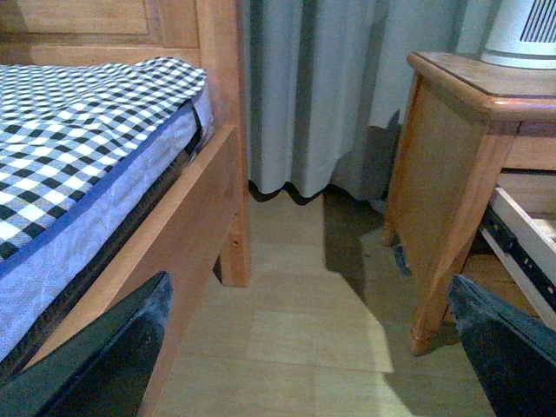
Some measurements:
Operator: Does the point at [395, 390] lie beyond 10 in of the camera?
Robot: Yes
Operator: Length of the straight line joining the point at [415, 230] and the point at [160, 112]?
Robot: 19.8 in
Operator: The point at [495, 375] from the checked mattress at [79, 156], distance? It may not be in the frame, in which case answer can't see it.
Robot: 11.2 in
